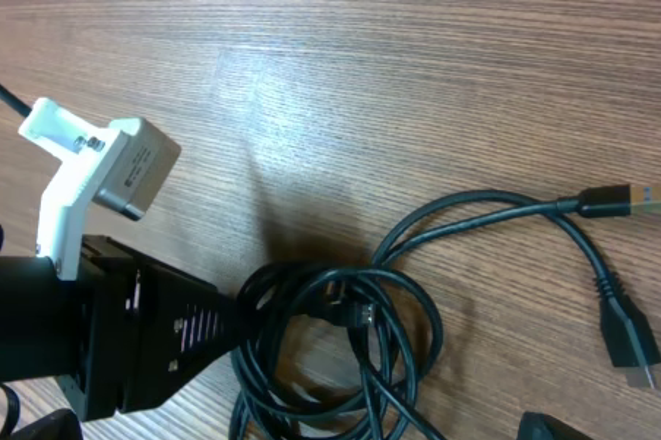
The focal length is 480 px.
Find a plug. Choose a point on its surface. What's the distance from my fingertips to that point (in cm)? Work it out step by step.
Where the fingertips would meet: pixel (304, 436), depth ≈ 9.5 cm
Plug: pixel (626, 331), depth ≈ 20.8 cm
Ahead = object depth − fingertip depth = 20.8 − 9.5 = 11.3 cm
Right of the fingertips ≈ 14.3 cm
Down from the fingertips ≈ -0.4 cm
Straight-line distance = √(ahead² + right² + down²) = √(11.3² + 14.3² + (-0.4)²) = 18.2 cm
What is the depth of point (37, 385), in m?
0.401
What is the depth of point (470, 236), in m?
0.249
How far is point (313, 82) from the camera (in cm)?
29.2
